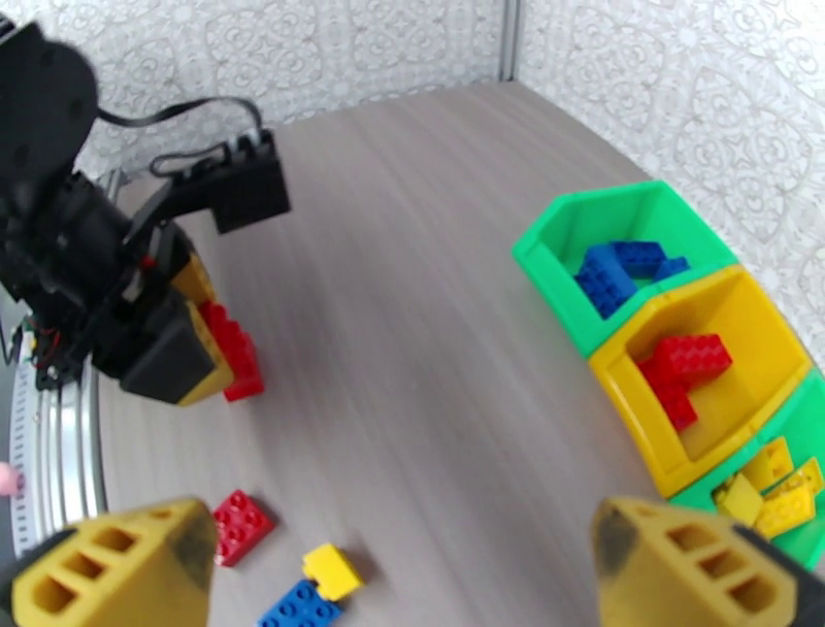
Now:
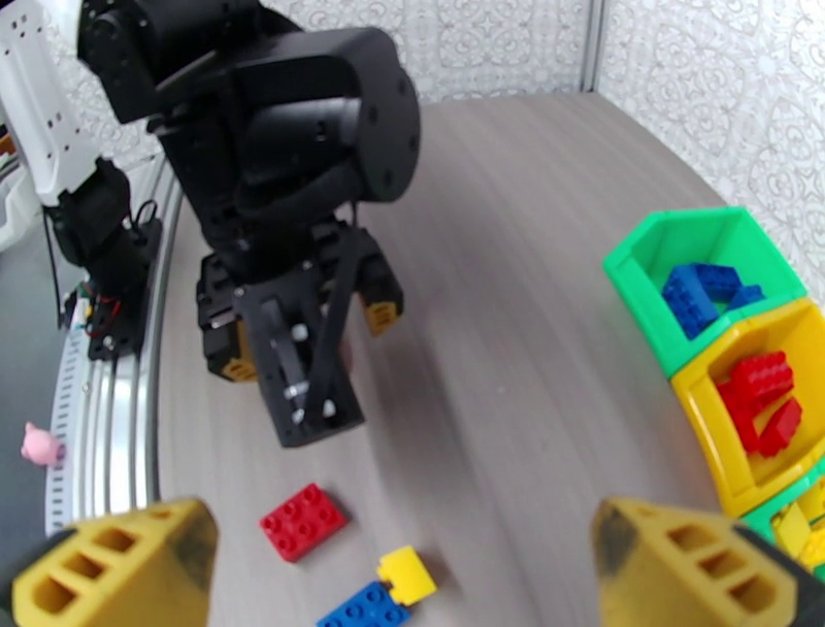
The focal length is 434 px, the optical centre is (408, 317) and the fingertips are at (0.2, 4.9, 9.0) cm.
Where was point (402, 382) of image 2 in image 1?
[316, 383]
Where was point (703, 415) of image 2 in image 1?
[625, 393]
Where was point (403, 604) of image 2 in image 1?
[331, 600]
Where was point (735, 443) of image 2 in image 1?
[663, 420]
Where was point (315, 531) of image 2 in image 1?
[243, 536]
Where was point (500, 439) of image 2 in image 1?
[416, 434]
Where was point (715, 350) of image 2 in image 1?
[631, 326]
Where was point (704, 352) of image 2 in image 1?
[621, 329]
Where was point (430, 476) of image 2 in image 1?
[349, 475]
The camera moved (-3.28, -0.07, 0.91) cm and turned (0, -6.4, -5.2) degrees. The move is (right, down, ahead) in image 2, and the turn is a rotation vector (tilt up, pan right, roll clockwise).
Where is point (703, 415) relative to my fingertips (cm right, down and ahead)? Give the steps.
Match in image 1: (625, 393)
Lens distortion: too large to triangulate
Depth ≈ 23.9 cm
Right of the camera ≈ 20.7 cm
Down from the camera ≈ 6.8 cm
Offset = (right, down, depth) - fingertips = (20.7, 6.8, 23.9) - (0.2, 4.9, 9.0) = (20.5, 1.9, 14.9) cm
Is that point where the fingertips would close? no
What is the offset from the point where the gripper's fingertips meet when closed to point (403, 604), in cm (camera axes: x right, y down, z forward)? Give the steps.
Match in image 1: (331, 600)
Lens distortion: too large to triangulate
Depth ≈ 20.6 cm
Right of the camera ≈ -0.2 cm
Down from the camera ≈ 16.5 cm
Offset = (right, down, depth) - fingertips = (-0.2, 16.5, 20.6) - (0.2, 4.9, 9.0) = (-0.4, 11.6, 11.6) cm
Is that point where the fingertips would close? no
